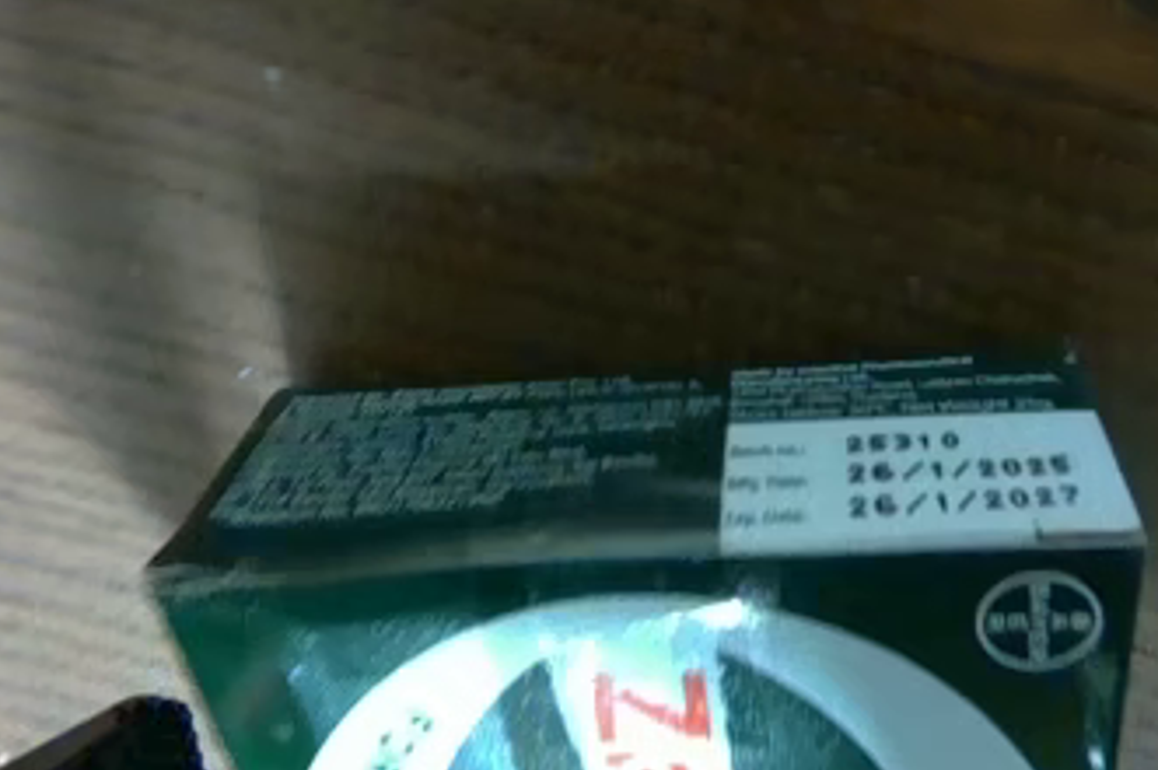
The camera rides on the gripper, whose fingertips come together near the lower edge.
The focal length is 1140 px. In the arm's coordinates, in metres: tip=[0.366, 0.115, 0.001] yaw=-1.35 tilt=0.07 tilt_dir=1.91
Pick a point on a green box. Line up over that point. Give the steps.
Green box: pixel (655, 645)
Going straight down, the gripper lands at: (704, 751)
Offset right in the picture ~ -0.002 m
Offset up in the picture ~ 0.025 m
Picture right, in the arm's axes = (cos(yaw), sin(yaw)) = (cos(-1.35), sin(-1.35)) = (0.219, -0.976)
Picture up, in the arm's axes = (-sin(yaw), cos(yaw)) = (0.976, 0.219)
Move = offset right * picture right + offset up * picture up = -0.002 * (0.219, -0.976) + 0.025 * (0.976, 0.219) = (0.024, 0.007) m
Target = tip + move = (0.366, 0.115) + (0.024, 0.007) = (0.390, 0.122) m
Distance to move = sqrt(0.024**2 + 0.007**2) = 0.025 m
Lined up before moving (within 0.02 m)? 0.025 >= 0.02, so no
